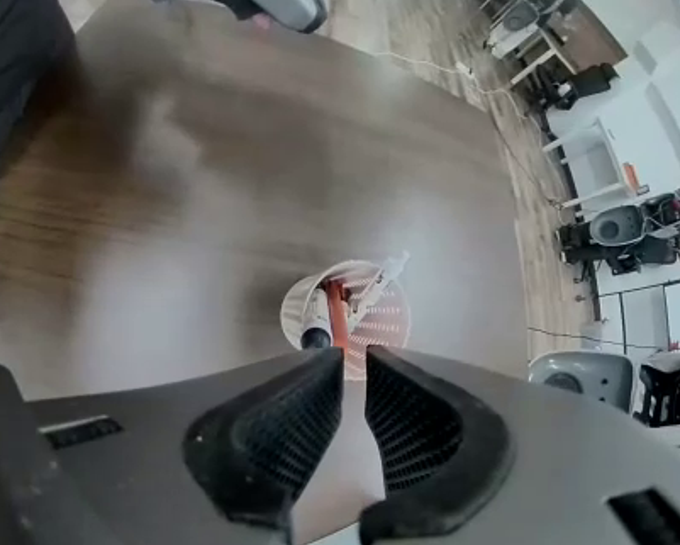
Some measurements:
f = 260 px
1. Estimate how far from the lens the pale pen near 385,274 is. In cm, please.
19 centimeters
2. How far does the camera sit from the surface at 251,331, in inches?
10 inches
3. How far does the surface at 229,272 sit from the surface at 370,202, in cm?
19 centimeters
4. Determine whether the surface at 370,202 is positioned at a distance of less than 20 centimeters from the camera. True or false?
false
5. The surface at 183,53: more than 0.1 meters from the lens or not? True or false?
true
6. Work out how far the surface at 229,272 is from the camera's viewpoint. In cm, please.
25 centimeters
